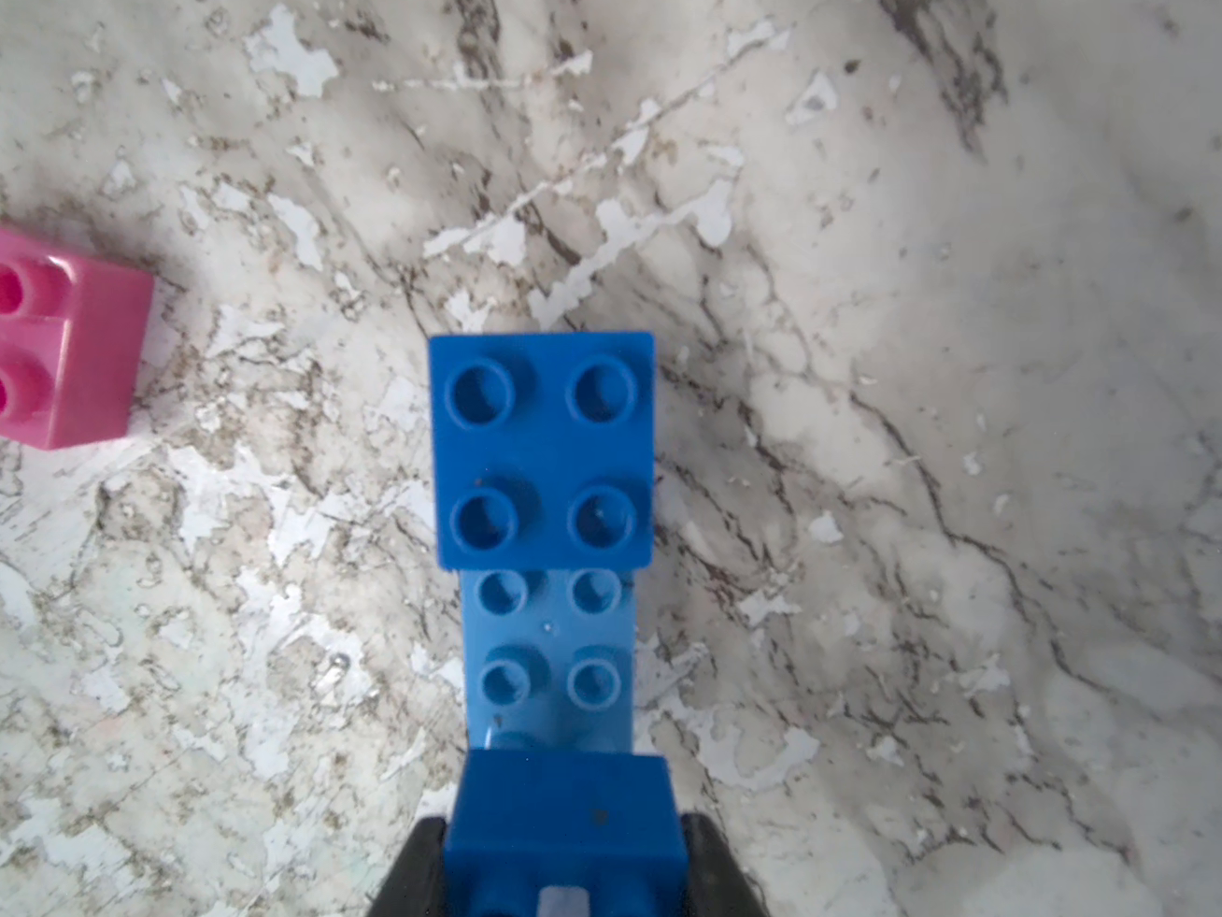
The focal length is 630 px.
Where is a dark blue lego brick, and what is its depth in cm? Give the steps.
Position in the image: (538, 400)
Edges: (434, 451), (652, 451)
Apparent size = 652 - 434 = 218 px
Real size ≈ 3.0 cm
Distance from the camera = focal length · real size / apparent size = 630 · 3.0 / 218 = 8.7 cm
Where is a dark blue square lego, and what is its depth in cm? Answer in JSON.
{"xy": [563, 848], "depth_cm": 7.4}
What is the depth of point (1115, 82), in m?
0.114
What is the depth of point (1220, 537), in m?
0.130
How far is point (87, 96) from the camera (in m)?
0.115
